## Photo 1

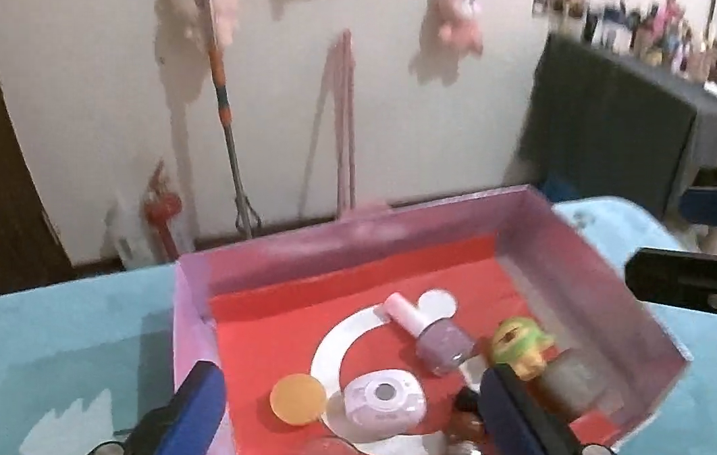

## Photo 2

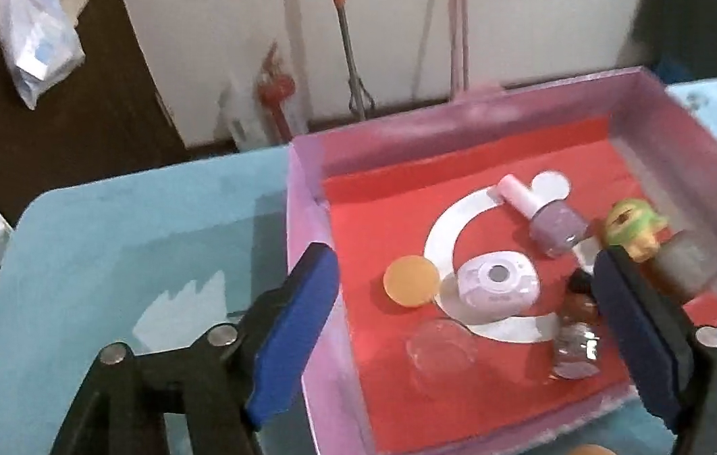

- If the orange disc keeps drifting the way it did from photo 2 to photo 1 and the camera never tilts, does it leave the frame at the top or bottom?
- Bottom
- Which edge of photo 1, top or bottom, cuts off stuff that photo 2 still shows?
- Bottom
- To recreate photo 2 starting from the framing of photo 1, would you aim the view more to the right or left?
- Left
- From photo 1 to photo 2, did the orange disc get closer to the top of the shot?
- Yes
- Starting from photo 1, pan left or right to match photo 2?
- Left
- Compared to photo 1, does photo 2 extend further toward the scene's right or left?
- Left
